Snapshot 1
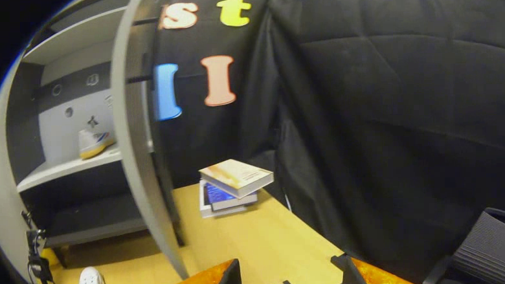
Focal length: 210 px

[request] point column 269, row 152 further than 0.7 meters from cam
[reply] yes
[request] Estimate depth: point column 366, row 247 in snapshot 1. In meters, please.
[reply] 0.693
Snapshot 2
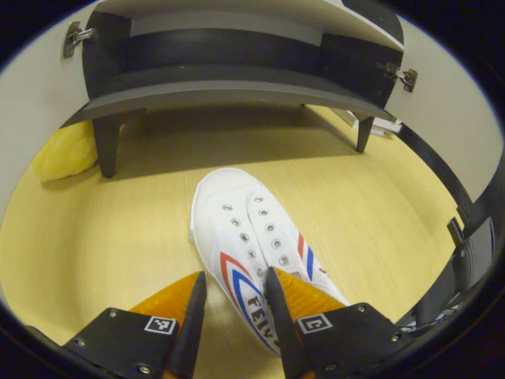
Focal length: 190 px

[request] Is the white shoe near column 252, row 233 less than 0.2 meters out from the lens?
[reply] yes
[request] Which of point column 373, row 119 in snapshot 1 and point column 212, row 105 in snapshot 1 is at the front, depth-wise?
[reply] point column 373, row 119 in snapshot 1
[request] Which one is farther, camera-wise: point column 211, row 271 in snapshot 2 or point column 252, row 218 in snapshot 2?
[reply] point column 252, row 218 in snapshot 2
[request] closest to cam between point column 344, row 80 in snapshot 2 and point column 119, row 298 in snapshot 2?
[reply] point column 119, row 298 in snapshot 2
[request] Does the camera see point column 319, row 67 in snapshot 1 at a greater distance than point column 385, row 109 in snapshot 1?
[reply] yes
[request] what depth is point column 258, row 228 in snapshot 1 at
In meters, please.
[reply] 0.591
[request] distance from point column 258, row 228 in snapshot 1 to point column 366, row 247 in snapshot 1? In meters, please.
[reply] 0.534
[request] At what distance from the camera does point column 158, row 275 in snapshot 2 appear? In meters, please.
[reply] 0.133
